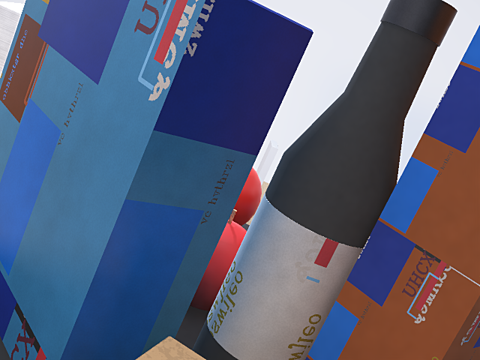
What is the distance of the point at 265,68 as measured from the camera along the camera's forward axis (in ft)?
0.805

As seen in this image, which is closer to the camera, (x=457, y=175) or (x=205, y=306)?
(x=457, y=175)

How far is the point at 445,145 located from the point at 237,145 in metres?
0.090

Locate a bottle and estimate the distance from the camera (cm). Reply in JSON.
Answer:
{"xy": [325, 199], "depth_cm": 27.1}

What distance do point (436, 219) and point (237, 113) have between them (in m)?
0.097

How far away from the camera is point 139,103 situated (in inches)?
9.30

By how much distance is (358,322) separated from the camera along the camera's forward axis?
0.276m

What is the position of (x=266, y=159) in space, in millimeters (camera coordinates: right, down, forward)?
(148, -115, 3330)

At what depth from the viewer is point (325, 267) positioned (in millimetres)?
279

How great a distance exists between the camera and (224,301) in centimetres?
30.3

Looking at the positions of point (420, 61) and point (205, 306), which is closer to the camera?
point (420, 61)

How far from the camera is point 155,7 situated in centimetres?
23.8

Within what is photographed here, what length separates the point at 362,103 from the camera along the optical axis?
10.84 inches

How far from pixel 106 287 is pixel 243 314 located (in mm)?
75

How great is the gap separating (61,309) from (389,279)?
0.144m

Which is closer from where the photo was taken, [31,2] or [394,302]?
[394,302]

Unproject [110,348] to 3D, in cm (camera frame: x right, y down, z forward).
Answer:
(-5.8, 7.5, 26.6)

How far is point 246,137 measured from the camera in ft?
0.841
